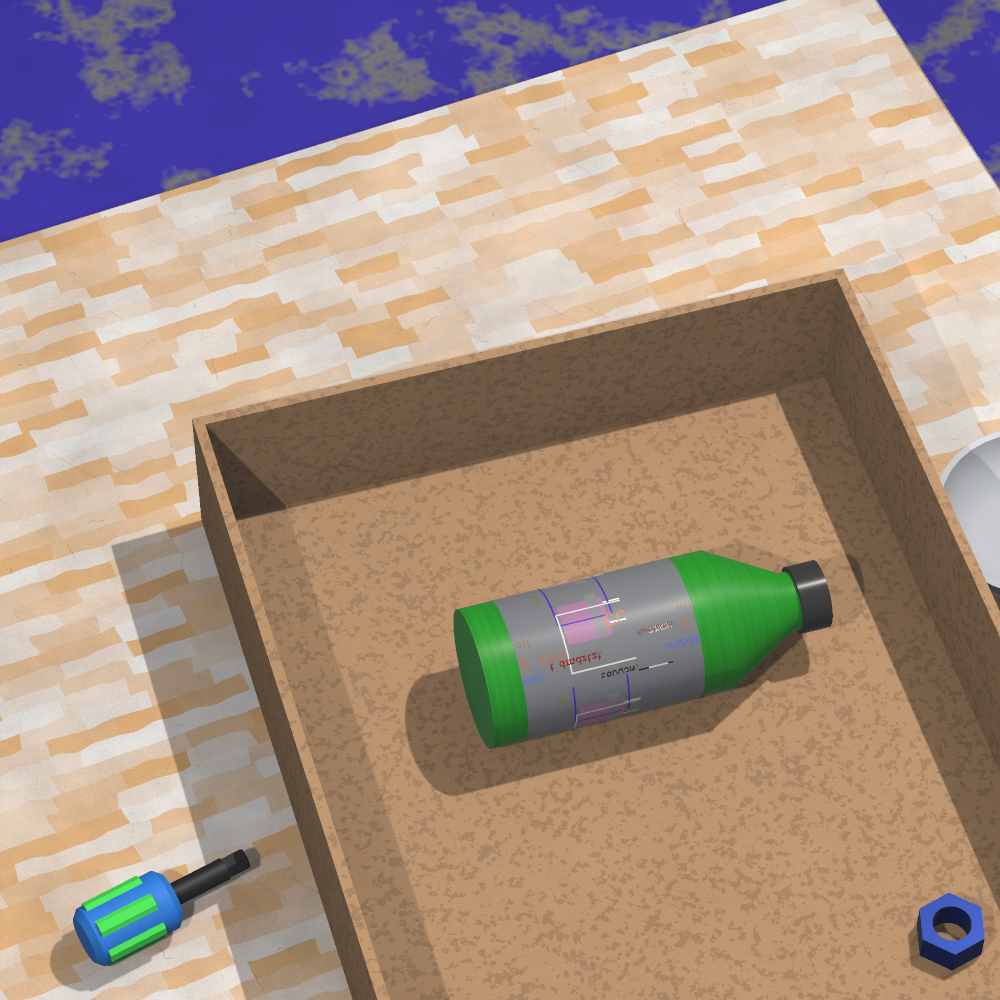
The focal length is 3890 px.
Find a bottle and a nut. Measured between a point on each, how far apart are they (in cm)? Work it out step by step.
Bottle: at (627, 641), depth ≈ 163.8 cm
Nut: at (958, 916), depth ≈ 161.8 cm
Gap in the image plane ≈ 17.8 cm
Depth gap = 163.8 - 161.8 = 2.0 cm
Total distance = √(gap in the image plane² + depth gap²) = √(17.8² + 2.0²) = 17.9 cm
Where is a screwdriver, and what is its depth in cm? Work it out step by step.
Position in the image: (145, 909)
Edge pixels: (81, 942), (246, 857)
Apparent size = √((246 - 81)² + (942 - 857)²) = 186 px
Physical size ≈ 7.8 cm
Distance = focal length × physical size / apparent size = 3890 × 7.8 / 186 = 163.1 cm
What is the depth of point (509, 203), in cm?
186.0
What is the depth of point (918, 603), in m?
1.720
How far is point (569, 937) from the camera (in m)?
1.619
